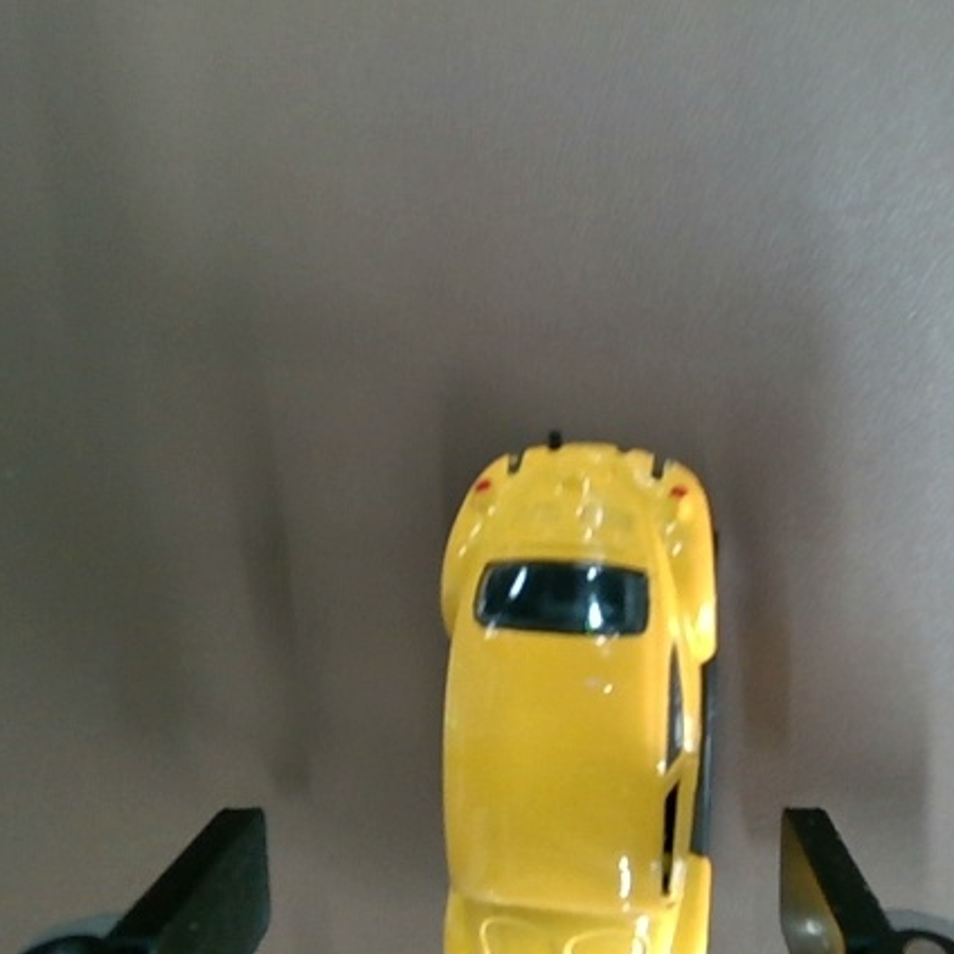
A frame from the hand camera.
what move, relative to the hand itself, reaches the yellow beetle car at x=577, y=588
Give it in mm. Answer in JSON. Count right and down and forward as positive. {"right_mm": 10, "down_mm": -52, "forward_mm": -33}
